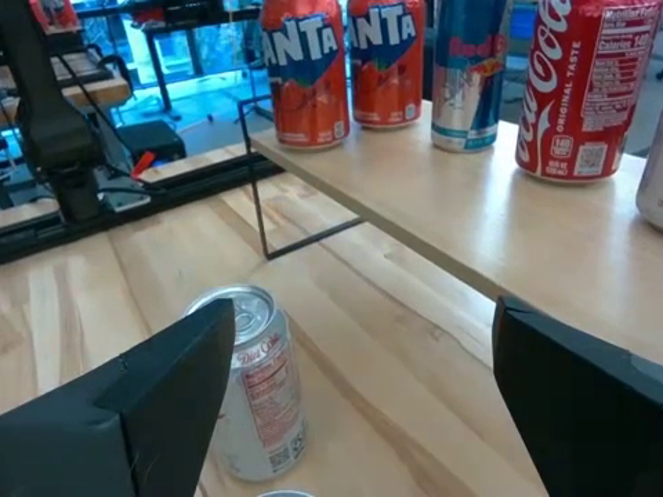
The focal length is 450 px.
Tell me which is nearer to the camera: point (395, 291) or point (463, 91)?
point (463, 91)

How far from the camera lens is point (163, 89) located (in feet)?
10.585

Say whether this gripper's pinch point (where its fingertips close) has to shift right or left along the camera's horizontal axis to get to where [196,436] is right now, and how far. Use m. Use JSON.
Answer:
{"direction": "left", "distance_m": 0.034}

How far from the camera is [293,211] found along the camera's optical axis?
62.6cm

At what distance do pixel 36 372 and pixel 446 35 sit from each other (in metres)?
0.448

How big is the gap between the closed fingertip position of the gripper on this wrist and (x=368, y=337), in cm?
30.5

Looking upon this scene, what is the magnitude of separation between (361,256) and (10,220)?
1.856 feet

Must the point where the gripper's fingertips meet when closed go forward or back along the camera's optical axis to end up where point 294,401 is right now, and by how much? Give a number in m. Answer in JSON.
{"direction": "forward", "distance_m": 0.171}

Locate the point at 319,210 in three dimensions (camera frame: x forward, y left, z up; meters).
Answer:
(0.623, 0.016, 0.053)

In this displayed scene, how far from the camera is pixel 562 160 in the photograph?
28.8 cm

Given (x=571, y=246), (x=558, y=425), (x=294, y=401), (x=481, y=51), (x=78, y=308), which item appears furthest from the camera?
(x=78, y=308)

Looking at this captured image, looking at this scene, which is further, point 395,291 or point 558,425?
point 395,291

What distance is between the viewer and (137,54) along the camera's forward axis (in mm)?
3206

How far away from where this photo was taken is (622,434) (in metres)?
0.071

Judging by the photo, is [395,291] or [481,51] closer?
[481,51]

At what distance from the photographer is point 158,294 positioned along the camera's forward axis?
488 millimetres

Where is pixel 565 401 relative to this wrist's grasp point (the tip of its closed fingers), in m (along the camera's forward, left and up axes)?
(-0.026, -0.034, -0.010)

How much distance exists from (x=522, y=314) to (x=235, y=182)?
0.660m

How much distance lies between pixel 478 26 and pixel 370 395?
281mm

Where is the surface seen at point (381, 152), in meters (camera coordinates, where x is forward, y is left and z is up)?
(0.379, -0.042, 0.081)

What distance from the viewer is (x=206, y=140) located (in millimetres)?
2831

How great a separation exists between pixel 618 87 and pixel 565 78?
0.030 metres

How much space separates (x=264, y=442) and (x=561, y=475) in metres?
0.218

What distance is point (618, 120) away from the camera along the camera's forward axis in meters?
0.271

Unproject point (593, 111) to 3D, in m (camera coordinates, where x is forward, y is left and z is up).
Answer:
(0.266, -0.155, 0.082)

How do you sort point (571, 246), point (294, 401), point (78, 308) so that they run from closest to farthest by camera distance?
1. point (571, 246)
2. point (294, 401)
3. point (78, 308)

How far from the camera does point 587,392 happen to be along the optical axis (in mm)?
78
